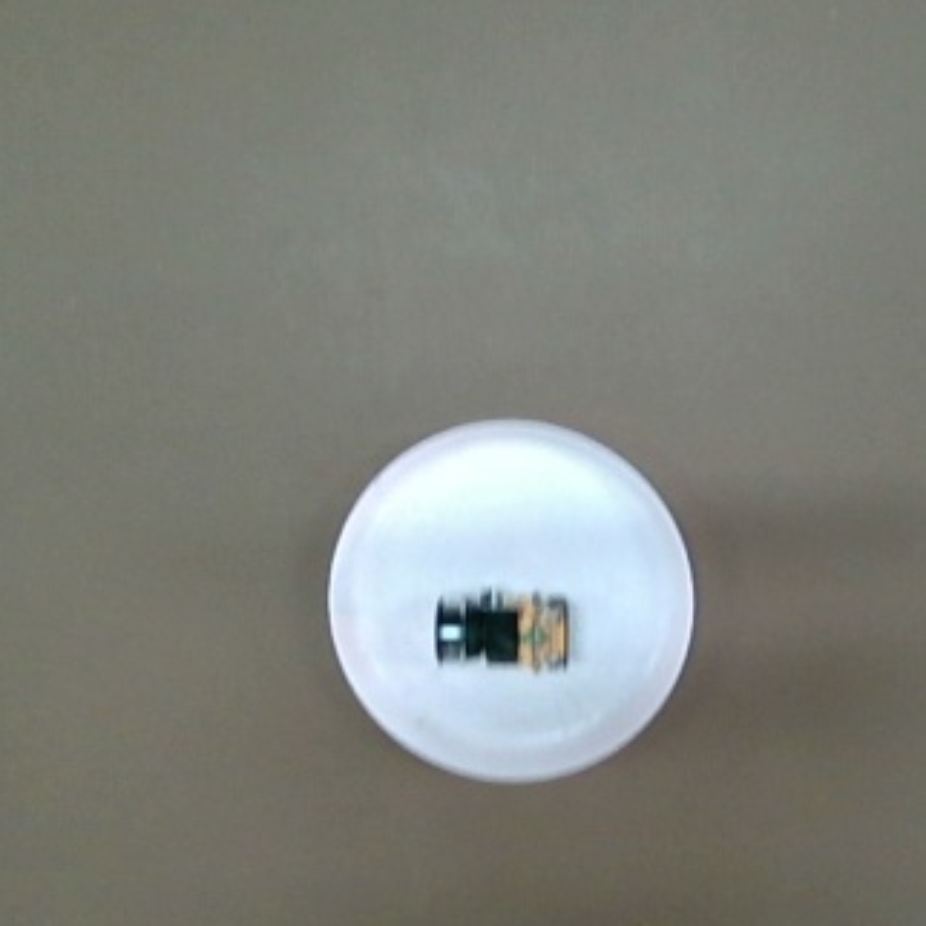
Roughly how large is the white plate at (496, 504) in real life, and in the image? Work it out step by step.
Actual size ≈ 18.4 cm
Edges: (329, 601), (691, 601)
Apparent size = 691 - 329 = 362 px
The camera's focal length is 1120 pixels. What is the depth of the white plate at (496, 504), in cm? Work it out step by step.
Distance = focal length × actual size / apparent size = 1120 × 18.4 / 362 = 56.9 cm
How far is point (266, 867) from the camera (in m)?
0.616
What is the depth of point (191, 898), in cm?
62.2
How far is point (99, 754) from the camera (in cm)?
60.8
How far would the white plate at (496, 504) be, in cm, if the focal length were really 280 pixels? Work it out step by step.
Distance = focal length × actual size / apparent size = 280 × 18.4 / 362 = 14.2 cm
